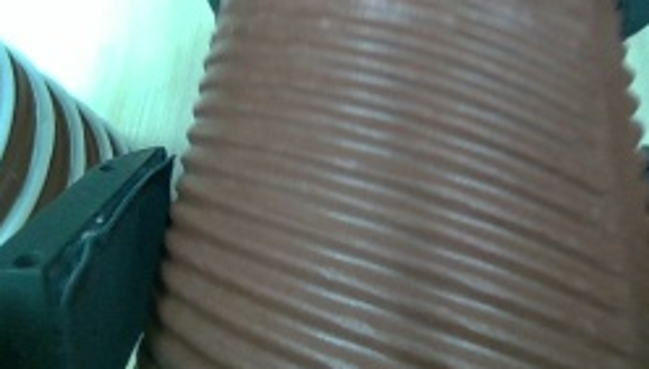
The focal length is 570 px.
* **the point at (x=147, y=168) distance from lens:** 89 mm
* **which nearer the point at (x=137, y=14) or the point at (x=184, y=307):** the point at (x=184, y=307)
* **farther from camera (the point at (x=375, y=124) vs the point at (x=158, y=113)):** the point at (x=158, y=113)
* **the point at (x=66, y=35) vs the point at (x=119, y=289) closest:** the point at (x=119, y=289)
